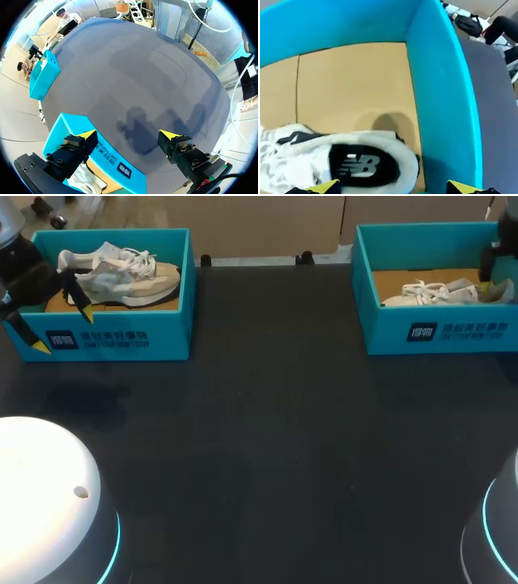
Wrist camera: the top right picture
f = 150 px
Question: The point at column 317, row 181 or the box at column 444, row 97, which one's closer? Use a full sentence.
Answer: Of the two, the box at column 444, row 97 and the point at column 317, row 181, the one nearest the camera is the point at column 317, row 181.

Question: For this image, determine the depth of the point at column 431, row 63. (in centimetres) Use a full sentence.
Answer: The camera sees the point at column 431, row 63 at a depth of 17.8cm.

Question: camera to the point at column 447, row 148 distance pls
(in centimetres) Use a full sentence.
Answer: From where the picture was taken, the point at column 447, row 148 is about 14.8cm away.

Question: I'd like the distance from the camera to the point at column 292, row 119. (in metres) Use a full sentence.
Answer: The point at column 292, row 119 lies at roughly 0.214m from the camera.

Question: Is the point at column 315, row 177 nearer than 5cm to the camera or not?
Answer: nope

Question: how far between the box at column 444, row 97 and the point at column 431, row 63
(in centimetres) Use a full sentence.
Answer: The point at column 431, row 63 lies at a distance from the box at column 444, row 97 of about 4.9cm.

